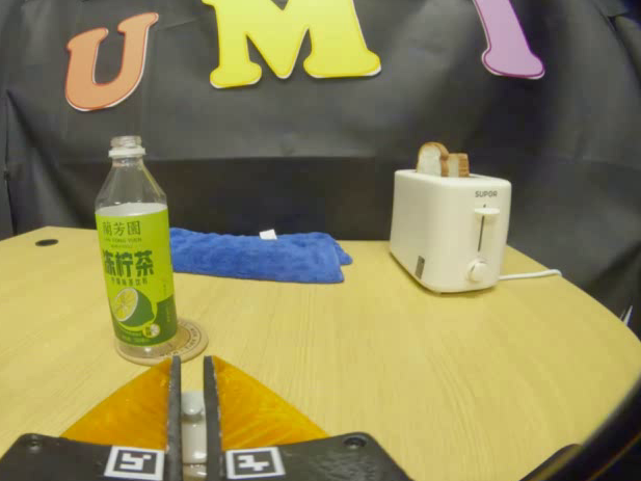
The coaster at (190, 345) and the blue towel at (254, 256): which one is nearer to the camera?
The coaster
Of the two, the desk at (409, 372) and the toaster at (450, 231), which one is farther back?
The toaster
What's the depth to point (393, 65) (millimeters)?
548 millimeters
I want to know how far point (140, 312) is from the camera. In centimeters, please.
23.6 centimeters
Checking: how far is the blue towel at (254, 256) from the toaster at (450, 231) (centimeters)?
31.4 centimeters
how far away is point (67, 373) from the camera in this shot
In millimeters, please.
198 millimeters
